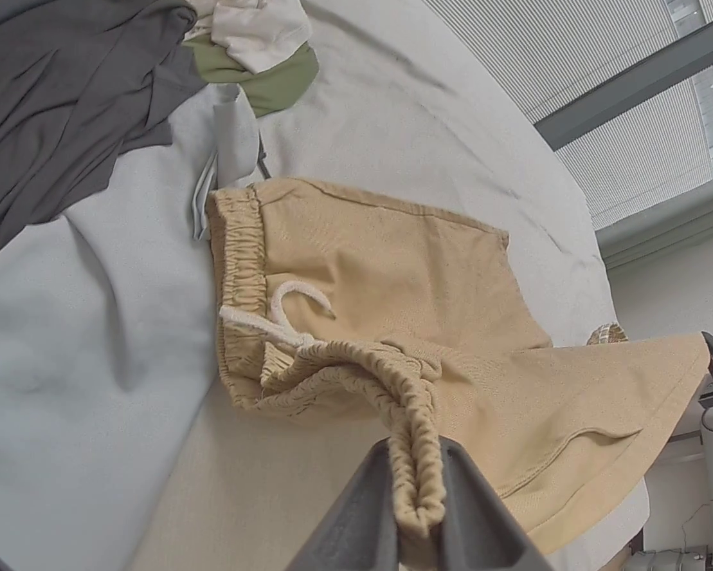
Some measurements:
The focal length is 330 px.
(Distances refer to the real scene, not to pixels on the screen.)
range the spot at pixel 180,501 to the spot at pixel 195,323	0.110 meters
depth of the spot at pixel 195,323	0.206 meters
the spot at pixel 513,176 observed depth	0.684 meters
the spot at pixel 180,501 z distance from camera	0.173 meters
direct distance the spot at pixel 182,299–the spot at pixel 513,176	0.722 meters
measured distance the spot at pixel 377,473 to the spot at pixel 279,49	0.385 meters
